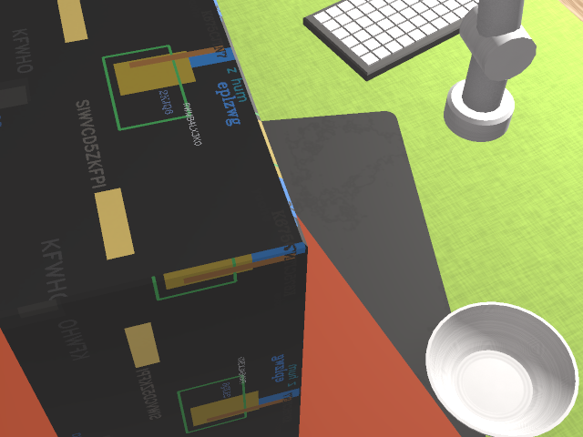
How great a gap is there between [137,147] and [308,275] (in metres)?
0.330

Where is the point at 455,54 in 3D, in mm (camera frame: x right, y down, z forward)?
(206, -206, 1046)

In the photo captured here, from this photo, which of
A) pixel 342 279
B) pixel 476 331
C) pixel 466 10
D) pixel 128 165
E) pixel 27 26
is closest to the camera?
pixel 128 165

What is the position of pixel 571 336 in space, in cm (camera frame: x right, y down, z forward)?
(26.9, 11.3, 80.4)

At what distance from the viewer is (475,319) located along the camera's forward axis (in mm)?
782

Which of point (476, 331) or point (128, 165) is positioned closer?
point (128, 165)

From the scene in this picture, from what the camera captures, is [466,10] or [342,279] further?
[466,10]

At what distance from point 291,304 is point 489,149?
81.7 centimetres

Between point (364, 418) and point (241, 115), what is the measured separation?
29.7 centimetres

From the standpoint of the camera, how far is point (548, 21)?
1087mm

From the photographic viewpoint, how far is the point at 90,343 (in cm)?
15.9

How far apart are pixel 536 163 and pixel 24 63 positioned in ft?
2.710

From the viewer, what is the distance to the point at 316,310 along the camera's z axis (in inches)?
18.80

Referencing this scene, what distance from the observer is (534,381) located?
767 millimetres

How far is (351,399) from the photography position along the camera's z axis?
0.445 metres

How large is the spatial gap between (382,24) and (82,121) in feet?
3.028

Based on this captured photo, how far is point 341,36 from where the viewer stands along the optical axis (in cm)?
103.8

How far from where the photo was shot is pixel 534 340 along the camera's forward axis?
775mm

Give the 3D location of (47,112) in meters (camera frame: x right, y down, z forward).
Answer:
(-0.051, -0.022, 0.174)

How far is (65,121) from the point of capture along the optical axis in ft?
0.565

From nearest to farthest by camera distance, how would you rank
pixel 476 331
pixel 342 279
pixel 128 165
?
pixel 128 165 → pixel 342 279 → pixel 476 331

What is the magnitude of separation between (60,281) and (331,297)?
1.123 feet

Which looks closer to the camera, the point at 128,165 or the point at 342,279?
the point at 128,165
